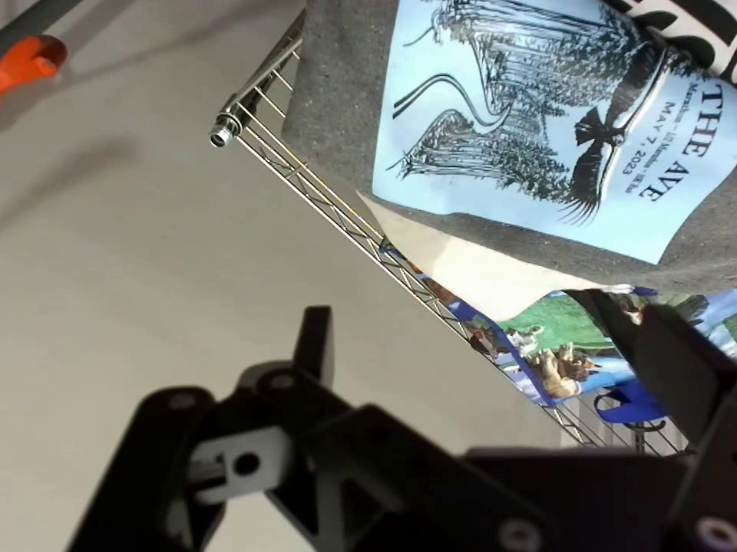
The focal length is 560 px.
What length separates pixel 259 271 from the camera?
910mm

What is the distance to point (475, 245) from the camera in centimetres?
49.5

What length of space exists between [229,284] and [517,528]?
83.6cm

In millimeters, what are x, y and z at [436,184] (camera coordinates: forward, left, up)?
(410, -50, 67)

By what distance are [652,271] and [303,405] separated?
397mm

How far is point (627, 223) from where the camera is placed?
40.9 centimetres

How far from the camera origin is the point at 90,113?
0.841 meters

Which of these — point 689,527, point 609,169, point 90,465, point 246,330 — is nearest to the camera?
point 689,527

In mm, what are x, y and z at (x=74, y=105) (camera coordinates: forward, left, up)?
(830, 426, 248)

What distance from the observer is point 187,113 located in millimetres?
941

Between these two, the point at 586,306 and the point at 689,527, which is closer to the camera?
the point at 689,527

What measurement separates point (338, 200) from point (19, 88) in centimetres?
51.9

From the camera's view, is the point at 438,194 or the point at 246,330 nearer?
the point at 438,194

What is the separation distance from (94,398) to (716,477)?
2.464ft

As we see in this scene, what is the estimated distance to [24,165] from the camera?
761mm

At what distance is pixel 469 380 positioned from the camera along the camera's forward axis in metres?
1.075

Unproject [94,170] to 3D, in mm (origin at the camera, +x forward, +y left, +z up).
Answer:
(813, 390, 150)

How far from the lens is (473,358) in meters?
1.101

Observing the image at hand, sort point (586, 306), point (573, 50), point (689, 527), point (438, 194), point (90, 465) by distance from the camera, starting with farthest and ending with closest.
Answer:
1. point (90, 465)
2. point (586, 306)
3. point (438, 194)
4. point (573, 50)
5. point (689, 527)

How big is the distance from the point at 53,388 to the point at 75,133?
1.194 ft

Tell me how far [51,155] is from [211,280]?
10.73 inches

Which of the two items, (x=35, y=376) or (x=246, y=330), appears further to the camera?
(x=246, y=330)

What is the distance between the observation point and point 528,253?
451 mm
